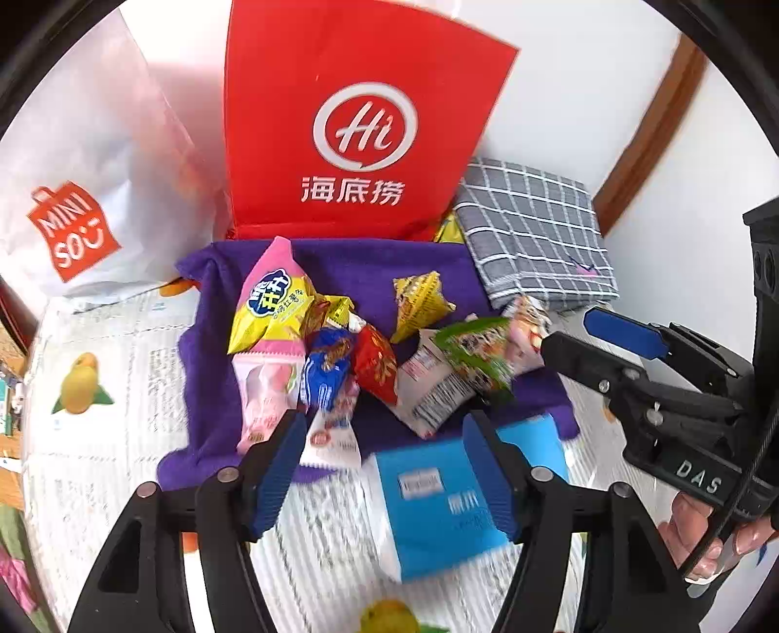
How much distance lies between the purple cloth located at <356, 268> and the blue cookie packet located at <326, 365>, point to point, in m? 0.140
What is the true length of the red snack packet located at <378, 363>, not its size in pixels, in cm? 5.2
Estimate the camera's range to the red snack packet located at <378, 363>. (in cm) 21.7
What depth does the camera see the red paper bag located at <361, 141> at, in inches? 8.1
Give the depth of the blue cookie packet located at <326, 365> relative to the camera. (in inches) 7.9
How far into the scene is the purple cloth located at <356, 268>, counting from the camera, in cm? 30.6
